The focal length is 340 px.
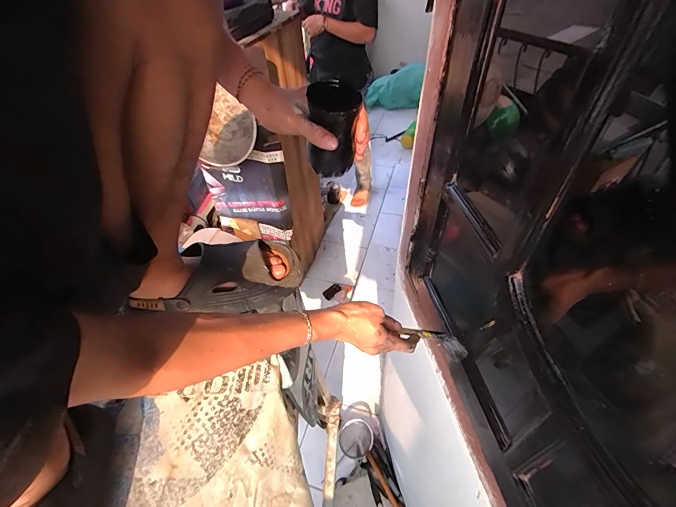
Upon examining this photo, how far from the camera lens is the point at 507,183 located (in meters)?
1.685

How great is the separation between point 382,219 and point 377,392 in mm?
1128

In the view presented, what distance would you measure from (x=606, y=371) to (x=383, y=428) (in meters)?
0.921

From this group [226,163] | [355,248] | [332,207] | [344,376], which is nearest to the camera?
[226,163]

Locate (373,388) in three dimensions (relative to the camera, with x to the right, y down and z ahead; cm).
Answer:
(15.0, 57.6, 145.8)

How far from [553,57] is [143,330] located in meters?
2.349

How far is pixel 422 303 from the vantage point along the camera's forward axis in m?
0.654

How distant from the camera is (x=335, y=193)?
2.356 meters

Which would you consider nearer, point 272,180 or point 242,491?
point 242,491

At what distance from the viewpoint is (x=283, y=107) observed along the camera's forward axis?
0.383 m

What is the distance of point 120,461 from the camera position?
0.390 meters

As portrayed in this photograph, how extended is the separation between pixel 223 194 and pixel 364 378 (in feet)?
3.321

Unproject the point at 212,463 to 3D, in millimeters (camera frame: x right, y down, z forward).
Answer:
(-142, 239, 388)

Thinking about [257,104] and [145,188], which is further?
[257,104]

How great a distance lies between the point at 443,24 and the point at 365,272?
1554mm

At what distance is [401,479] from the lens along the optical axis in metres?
1.095

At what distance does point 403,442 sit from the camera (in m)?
1.021

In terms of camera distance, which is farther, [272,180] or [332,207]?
[332,207]

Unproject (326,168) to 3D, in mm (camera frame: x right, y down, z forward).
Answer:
(-14, -105, 422)

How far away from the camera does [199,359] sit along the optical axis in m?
0.326

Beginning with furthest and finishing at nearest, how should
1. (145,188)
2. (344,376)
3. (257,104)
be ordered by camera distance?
(344,376)
(257,104)
(145,188)

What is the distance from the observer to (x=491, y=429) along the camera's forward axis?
0.448 meters

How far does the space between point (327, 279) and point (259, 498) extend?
150.8 centimetres
